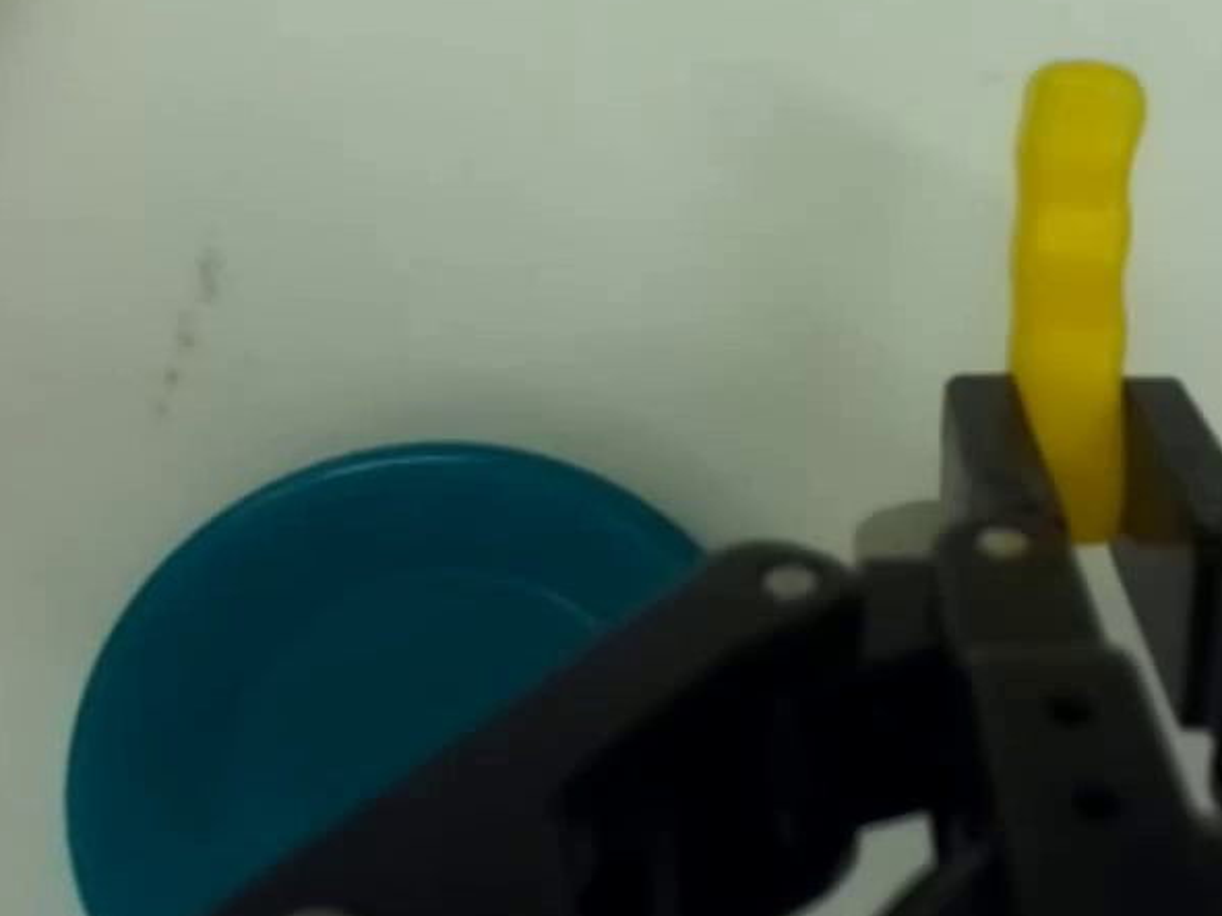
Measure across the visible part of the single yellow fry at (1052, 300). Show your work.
True size: about 1.2 cm
Opposite edges: (1010, 298), (1124, 304)
Size in pixels = sqrt((1124 - 1010)^2 + (304 - 298)^2) = 114 px
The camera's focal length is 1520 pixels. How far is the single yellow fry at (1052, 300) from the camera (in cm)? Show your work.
Depth = focal length * true size / size in pixels = 1520 * 1.2 / 114 = 16.0 cm
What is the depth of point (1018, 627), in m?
0.113
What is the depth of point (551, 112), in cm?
21.1
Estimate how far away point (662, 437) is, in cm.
21.9
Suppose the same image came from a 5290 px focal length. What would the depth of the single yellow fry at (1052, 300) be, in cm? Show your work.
Depth = focal length * true size / size in pixels = 5290 * 1.2 / 114 = 55.7 cm
